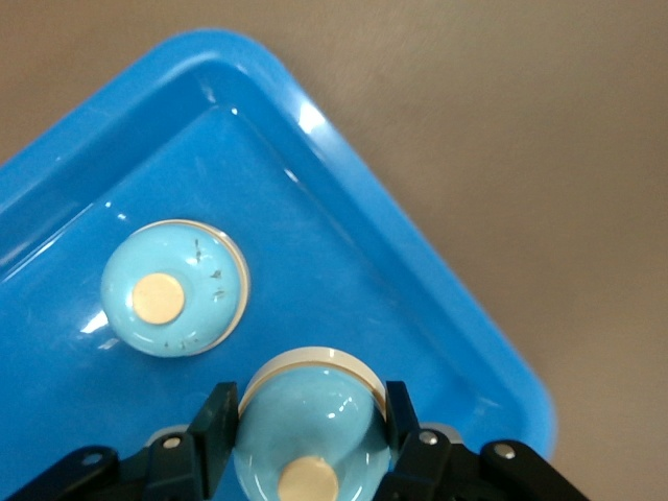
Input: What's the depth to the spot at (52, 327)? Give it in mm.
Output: That's 192 mm.
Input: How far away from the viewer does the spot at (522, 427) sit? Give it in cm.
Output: 19.7 cm, roughly.
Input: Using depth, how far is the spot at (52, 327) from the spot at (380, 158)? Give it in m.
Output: Roughly 0.182 m.
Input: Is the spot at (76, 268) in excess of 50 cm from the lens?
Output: No.
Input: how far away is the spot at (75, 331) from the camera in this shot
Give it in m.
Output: I'd say 0.194 m.
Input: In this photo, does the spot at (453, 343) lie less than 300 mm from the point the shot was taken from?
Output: Yes.
